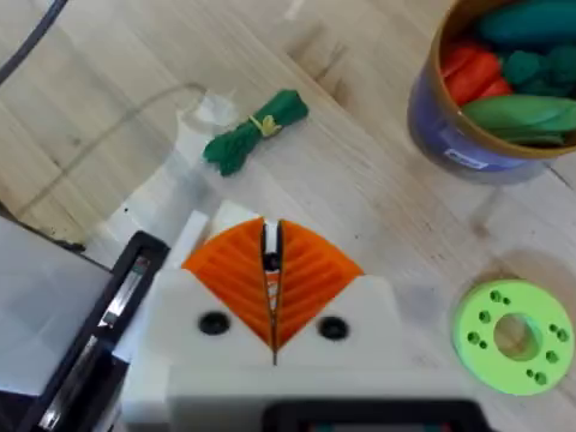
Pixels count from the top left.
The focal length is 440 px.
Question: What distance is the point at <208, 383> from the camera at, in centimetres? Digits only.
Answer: 9.3

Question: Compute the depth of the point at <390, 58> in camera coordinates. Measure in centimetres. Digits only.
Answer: 41.4

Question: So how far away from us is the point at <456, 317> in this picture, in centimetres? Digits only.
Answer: 37.3

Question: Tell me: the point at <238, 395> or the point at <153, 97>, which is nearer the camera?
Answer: point at <238, 395>

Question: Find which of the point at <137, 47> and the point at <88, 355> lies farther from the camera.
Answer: point at <137, 47>

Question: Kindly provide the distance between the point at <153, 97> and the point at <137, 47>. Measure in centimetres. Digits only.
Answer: 5.5

